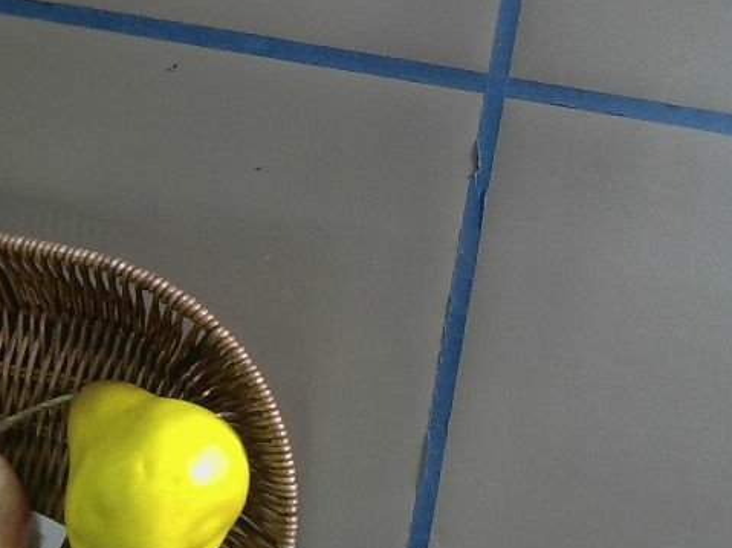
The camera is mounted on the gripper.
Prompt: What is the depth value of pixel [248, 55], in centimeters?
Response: Pixel [248, 55] sits about 35.5 centimeters away.

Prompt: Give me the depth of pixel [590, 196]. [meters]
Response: I'd estimate 0.347 meters.

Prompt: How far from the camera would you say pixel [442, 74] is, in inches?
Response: I'd say 13.8 inches.

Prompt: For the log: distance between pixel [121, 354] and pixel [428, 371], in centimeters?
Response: They're about 15.0 centimeters apart.

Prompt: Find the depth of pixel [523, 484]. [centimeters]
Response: Roughly 35.0 centimeters from the viewpoint.

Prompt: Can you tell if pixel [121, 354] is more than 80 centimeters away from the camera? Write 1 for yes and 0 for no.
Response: 0

